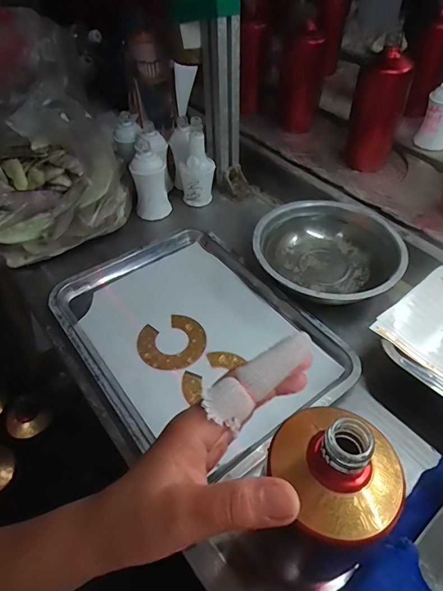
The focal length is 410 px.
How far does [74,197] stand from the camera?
1.942ft

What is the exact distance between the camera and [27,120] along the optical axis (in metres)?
0.630

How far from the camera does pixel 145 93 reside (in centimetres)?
69.4

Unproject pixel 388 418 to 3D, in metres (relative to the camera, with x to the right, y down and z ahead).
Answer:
(0.188, 0.139, 0.462)

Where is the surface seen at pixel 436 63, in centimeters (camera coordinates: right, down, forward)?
(42.2, -45.6, 80.6)

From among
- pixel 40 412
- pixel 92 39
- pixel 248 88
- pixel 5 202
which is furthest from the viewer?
pixel 92 39

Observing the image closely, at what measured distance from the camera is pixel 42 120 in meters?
0.658

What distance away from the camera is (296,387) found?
0.952 ft

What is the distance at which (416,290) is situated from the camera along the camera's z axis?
47.7 cm

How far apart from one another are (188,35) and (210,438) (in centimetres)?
58.1

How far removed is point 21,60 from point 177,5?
0.268 m

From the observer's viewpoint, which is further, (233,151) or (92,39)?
(92,39)

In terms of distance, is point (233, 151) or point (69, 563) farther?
point (233, 151)

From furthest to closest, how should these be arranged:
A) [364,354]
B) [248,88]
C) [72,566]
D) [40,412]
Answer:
1. [248,88]
2. [40,412]
3. [364,354]
4. [72,566]

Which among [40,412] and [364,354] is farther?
[40,412]

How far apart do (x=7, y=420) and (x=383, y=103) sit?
0.796 metres

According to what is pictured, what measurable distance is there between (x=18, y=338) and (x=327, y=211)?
1.030m

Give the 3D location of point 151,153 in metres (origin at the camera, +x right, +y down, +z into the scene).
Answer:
(-0.107, -0.217, 0.625)

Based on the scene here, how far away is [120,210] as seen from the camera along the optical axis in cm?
63.3

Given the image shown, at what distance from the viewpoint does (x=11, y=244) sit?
0.571m

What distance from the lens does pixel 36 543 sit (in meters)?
0.240

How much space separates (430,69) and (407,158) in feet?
0.684

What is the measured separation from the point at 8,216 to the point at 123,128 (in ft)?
0.894
